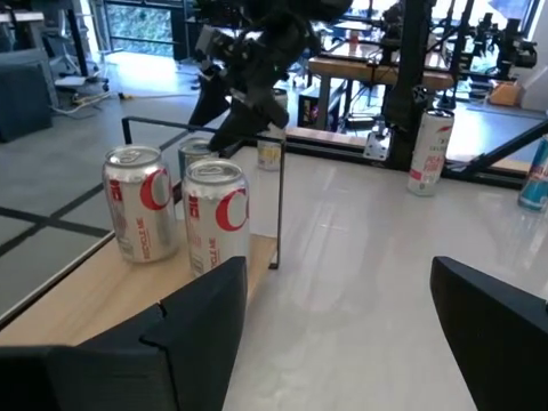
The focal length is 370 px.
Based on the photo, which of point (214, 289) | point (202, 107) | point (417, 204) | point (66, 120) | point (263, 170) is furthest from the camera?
point (66, 120)

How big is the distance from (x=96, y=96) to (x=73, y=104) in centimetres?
22.7

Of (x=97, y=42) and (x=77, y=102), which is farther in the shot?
(x=97, y=42)

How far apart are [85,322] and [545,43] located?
14.934 feet

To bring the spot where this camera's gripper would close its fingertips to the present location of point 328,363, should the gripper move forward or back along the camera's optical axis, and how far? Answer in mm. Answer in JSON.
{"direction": "forward", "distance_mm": 256}

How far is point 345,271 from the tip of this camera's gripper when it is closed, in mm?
402

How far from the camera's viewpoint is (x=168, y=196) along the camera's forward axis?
40.8 centimetres

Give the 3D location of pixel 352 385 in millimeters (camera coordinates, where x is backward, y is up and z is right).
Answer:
(-341, -170, 74)

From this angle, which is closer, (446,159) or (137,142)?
(446,159)

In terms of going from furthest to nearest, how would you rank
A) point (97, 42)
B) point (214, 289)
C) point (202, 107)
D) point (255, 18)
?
point (97, 42)
point (202, 107)
point (255, 18)
point (214, 289)

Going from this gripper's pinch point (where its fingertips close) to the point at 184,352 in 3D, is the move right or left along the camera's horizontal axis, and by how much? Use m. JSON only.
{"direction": "left", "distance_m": 0.035}

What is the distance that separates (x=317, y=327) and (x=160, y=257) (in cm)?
19.3

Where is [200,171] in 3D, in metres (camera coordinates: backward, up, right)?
(-0.364, 0.032, -0.070)

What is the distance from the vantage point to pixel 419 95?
2.294 feet

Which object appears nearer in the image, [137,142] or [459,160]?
[459,160]

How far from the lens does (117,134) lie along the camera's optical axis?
302.4cm

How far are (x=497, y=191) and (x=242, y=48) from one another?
598 mm

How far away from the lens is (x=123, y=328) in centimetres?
6.7

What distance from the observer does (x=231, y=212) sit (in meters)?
0.359

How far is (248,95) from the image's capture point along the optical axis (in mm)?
449

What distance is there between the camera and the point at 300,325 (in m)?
0.408

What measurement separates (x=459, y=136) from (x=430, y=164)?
2599 millimetres

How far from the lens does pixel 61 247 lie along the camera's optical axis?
5.774ft

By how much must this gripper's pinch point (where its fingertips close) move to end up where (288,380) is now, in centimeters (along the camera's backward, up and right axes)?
(-23.8, -14.5, -0.6)

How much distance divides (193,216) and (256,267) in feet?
0.344

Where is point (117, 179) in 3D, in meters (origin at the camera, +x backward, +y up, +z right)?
(-0.374, 0.025, -0.152)

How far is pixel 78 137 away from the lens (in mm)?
2954
